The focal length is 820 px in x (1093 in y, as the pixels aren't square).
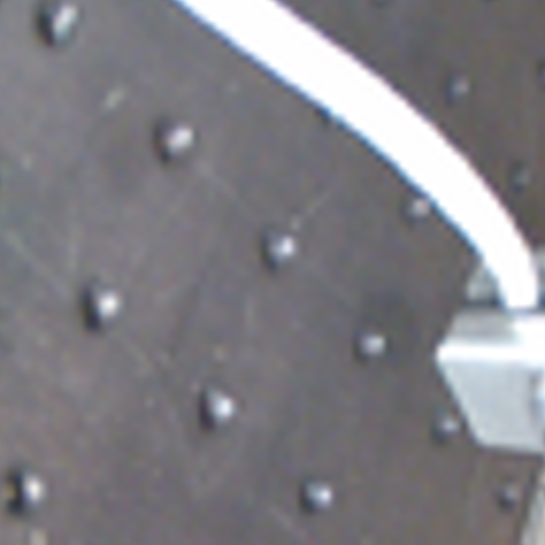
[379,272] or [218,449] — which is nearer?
[218,449]

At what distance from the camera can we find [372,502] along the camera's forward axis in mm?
160

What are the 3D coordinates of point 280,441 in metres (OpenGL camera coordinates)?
(0.001, -0.023, -0.150)

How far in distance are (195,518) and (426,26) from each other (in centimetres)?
9.4

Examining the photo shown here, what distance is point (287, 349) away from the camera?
151mm

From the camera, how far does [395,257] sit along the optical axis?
6.58 inches

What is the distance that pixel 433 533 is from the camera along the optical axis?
16.9 cm

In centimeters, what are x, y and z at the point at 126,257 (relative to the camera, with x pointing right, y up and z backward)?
(-2.4, 0.2, -13.5)

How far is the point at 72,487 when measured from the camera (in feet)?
0.419

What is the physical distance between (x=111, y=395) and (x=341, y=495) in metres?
0.050

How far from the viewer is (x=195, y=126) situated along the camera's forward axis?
0.470ft

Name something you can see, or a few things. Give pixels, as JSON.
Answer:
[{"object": "cable", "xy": [326, 65]}]

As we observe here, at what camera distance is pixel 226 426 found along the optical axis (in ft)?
0.471

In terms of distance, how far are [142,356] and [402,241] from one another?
0.200 ft

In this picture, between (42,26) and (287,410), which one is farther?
(287,410)

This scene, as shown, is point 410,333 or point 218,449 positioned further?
point 410,333

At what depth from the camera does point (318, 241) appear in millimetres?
157

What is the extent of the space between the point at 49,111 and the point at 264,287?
4.6 cm
